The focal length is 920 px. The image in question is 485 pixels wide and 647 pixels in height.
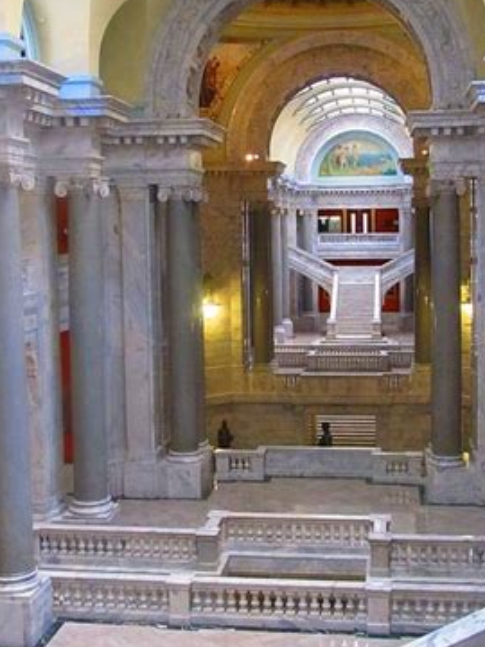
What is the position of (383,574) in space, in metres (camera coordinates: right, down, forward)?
(2.12, 3.76, 13.95)

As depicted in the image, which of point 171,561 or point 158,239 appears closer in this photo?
point 171,561

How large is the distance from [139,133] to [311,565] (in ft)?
28.5

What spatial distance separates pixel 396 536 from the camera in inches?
560

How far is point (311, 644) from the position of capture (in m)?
12.6

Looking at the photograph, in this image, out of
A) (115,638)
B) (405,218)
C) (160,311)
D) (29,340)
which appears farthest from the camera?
(405,218)

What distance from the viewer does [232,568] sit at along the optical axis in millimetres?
15290

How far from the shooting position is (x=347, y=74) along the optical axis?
2964cm

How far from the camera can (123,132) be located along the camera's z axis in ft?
58.2

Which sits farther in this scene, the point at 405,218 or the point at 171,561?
the point at 405,218

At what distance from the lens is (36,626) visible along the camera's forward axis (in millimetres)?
13113

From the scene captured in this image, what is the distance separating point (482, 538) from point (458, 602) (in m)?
1.57

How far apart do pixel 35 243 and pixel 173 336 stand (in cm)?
387

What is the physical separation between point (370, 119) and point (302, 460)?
31917 mm

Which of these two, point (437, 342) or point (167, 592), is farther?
point (437, 342)

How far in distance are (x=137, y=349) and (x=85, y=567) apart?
5.05m

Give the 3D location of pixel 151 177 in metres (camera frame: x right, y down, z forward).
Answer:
(-1.82, -2.94, 18.37)

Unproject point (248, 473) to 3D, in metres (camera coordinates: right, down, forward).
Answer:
(0.14, 3.21, 19.89)

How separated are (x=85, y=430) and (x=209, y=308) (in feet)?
43.5

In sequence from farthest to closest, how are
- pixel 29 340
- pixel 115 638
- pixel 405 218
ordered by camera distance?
pixel 405 218, pixel 29 340, pixel 115 638

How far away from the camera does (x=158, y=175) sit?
18331 millimetres

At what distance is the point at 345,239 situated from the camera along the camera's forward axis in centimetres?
4843

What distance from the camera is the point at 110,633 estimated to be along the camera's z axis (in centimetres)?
1322
